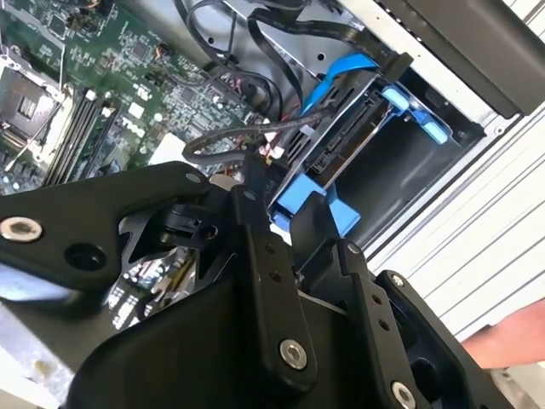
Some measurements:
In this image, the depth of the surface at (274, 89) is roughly 33.0 centimeters.
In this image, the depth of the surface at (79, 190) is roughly 8.1 centimeters.
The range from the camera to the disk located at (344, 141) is 20.9 centimeters.
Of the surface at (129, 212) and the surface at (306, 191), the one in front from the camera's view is the surface at (129, 212).
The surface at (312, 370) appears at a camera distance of 6.4 centimeters.
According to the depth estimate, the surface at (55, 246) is 6.5 centimeters from the camera.
